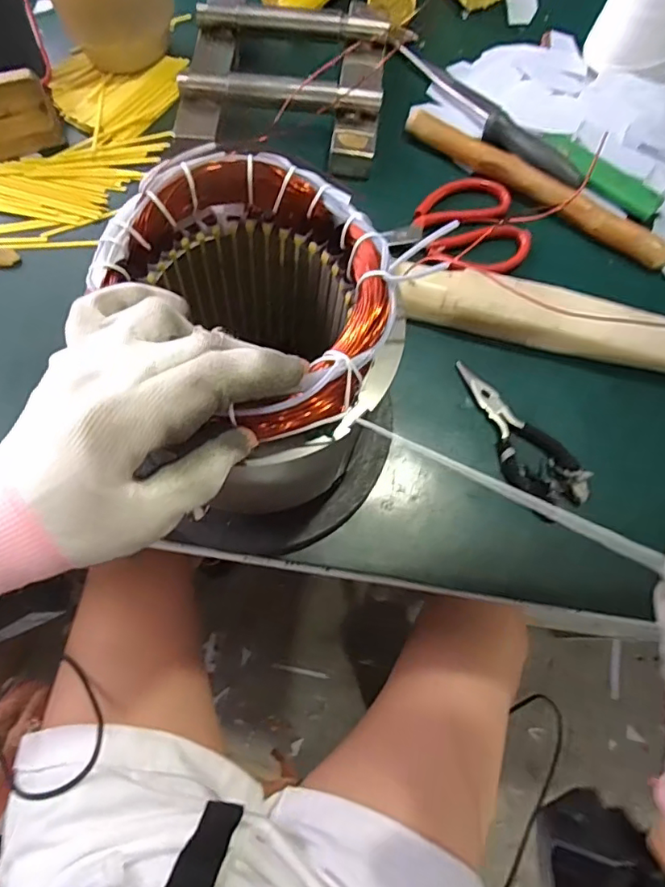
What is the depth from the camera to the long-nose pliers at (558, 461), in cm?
38.7
